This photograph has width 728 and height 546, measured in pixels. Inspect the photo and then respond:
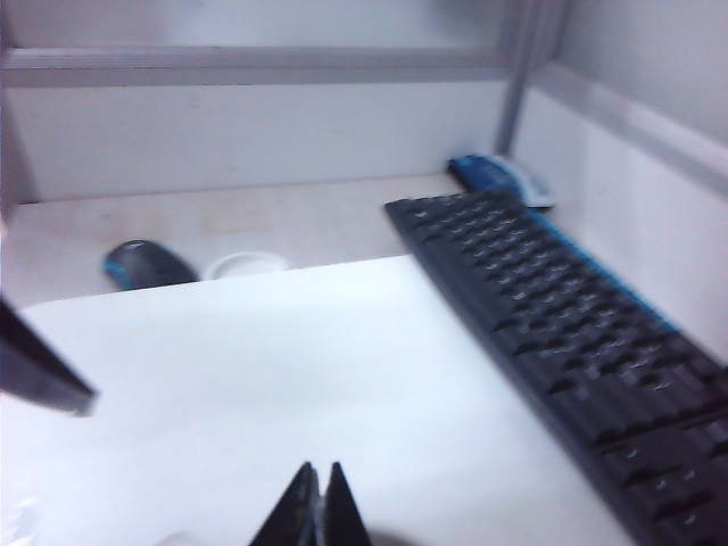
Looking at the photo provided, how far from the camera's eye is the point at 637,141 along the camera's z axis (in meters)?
0.504

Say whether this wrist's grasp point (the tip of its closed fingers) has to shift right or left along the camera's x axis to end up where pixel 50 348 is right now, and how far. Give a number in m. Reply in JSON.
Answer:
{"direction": "left", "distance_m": 0.079}

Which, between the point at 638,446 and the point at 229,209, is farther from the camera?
the point at 229,209

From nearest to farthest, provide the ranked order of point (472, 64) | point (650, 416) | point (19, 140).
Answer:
1. point (650, 416)
2. point (19, 140)
3. point (472, 64)

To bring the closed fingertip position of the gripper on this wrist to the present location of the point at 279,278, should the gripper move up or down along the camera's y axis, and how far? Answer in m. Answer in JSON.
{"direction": "up", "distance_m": 0.032}

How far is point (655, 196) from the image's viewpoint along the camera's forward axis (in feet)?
1.611

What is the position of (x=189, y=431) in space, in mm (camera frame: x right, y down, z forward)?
(-103, 91, 294)

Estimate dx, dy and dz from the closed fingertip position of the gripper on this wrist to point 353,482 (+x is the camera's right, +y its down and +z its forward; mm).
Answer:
(0, 75, 180)

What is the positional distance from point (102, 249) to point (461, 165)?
43.7 cm

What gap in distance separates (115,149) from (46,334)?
0.288 meters

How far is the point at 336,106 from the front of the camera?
61.1cm

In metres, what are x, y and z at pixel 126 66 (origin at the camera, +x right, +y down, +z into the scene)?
(-0.247, -0.208, 0.527)

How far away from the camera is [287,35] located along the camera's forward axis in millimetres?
568

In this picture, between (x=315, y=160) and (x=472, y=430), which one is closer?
(x=472, y=430)

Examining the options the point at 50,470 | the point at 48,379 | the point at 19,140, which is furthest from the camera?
the point at 19,140

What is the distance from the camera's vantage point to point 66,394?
0.145 m

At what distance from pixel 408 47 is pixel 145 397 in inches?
19.31

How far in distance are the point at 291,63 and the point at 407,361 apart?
0.381 m

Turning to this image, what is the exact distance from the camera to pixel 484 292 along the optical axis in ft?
1.249

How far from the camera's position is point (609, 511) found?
0.273m

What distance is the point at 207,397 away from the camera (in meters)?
0.315

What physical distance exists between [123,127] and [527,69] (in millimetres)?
478

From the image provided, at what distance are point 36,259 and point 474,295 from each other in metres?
0.410

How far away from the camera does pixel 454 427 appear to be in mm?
310

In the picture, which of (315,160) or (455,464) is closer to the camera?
(455,464)

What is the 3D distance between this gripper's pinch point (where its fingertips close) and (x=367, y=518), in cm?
18.7

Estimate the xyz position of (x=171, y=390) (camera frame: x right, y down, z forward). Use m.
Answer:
(-0.122, 0.073, 0.317)
